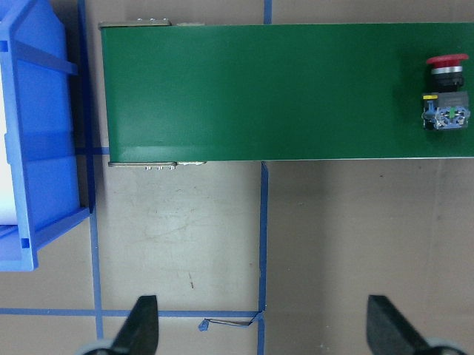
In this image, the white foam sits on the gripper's left.
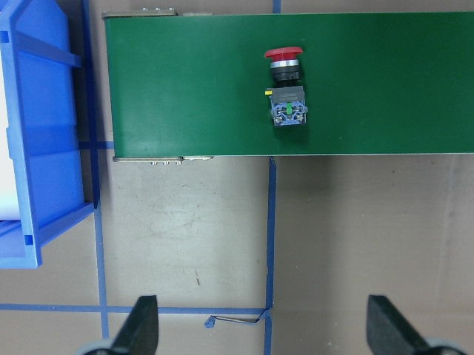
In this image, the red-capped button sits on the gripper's right.
